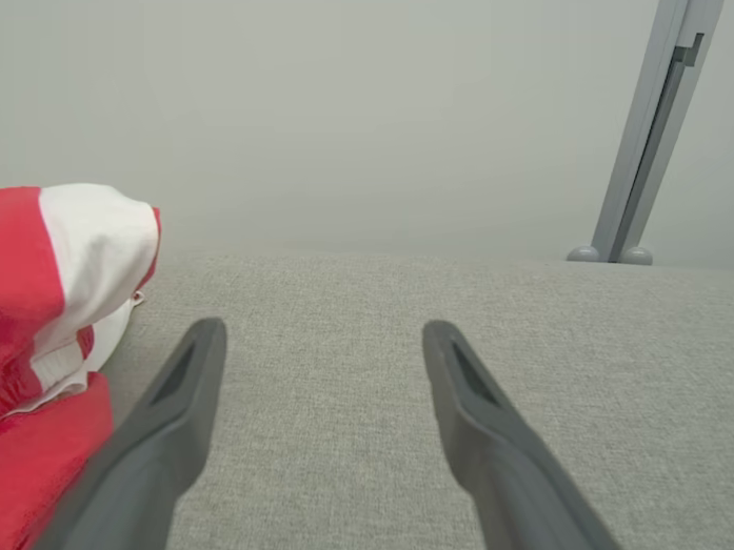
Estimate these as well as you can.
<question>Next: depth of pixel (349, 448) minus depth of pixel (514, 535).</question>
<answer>The distance from the camera to pixel (349, 448) exceeds that to pixel (514, 535) by 16.4cm.</answer>
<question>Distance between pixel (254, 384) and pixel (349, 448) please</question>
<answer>As the crow flies, pixel (254, 384) to pixel (349, 448) is 6.5cm.</answer>
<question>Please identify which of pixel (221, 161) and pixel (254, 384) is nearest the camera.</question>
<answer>Pixel (221, 161) and pixel (254, 384) differ in depth, and the closer of them is pixel (254, 384).</answer>
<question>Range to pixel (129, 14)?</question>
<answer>The camera is separated from pixel (129, 14) by 59.5cm.</answer>
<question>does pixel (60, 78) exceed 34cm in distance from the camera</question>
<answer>Yes</answer>
